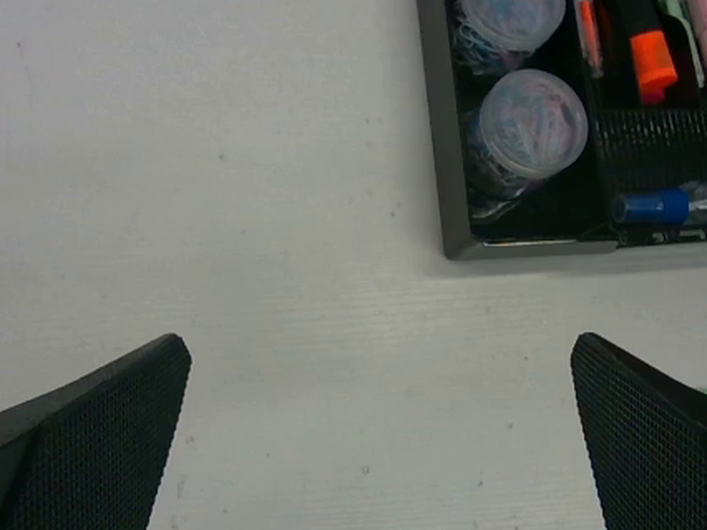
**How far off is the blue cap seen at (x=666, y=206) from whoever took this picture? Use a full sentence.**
From where the picture was taken, the blue cap seen at (x=666, y=206) is about 37.1 centimetres away.

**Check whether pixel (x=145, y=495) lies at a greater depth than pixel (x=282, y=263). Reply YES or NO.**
NO.

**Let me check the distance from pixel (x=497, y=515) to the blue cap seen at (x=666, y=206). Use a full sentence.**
The direct distance between pixel (x=497, y=515) and the blue cap seen at (x=666, y=206) works out to 20.5 centimetres.

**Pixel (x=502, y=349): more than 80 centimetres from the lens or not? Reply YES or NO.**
NO.

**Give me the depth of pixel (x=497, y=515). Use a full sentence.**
Pixel (x=497, y=515) sits 35.2 centimetres from the camera.

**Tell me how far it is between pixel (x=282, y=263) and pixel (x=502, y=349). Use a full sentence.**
The straight-line distance between pixel (x=282, y=263) and pixel (x=502, y=349) is 13.5 centimetres.

